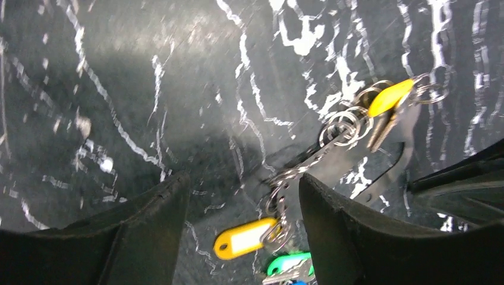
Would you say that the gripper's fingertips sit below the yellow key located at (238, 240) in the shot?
nope

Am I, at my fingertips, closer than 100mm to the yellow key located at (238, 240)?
yep

